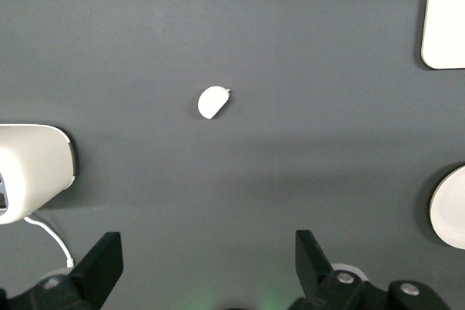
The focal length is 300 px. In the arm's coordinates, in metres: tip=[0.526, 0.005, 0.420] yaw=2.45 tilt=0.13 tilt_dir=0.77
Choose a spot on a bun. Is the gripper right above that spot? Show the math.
Bun: at (212, 102)
Going straight down, the gripper lands at: (226, 123)
Error right in the picture ≈ -0.024 m
Error up in the picture ≈ 0.043 m
Picture right, in the arm's axes = (cos(yaw), sin(yaw)) = (cos(2.45), sin(2.45)) = (-0.770, 0.638)
Picture up, in the arm's axes = (-sin(yaw), cos(yaw)) = (-0.638, -0.770)
Move = error right * picture right + error up * picture up = -0.024 * (-0.770, 0.638) + 0.043 * (-0.638, -0.770) = (-0.009, -0.048) m
Goal = tip + move = (0.526, 0.005) + (-0.009, -0.048) = (0.517, -0.043) m
Distance to move = sqrt((-0.009)^2 + (-0.048)^2) = 0.049 m
Lined up (within 0.02 m)? 0.049 >= 0.02, so no
